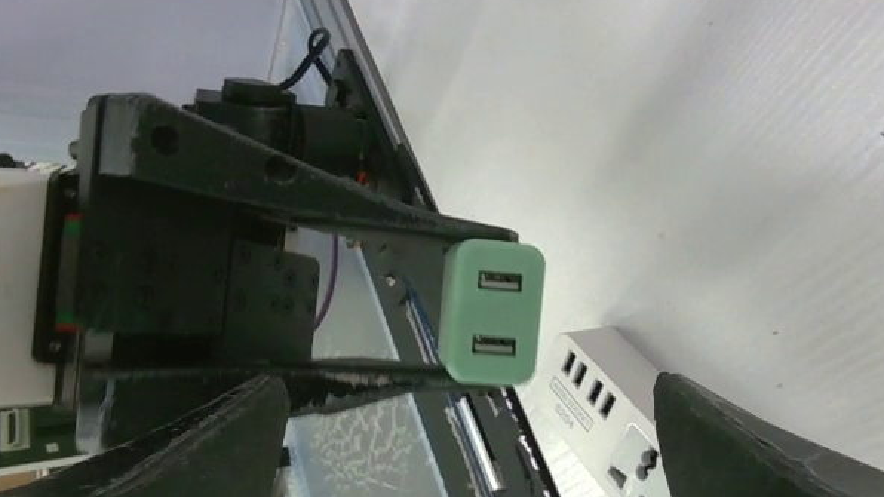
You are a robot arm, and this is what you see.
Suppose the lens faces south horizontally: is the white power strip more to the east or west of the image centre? west
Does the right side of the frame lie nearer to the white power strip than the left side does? yes
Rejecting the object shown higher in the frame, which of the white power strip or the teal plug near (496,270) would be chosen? the white power strip
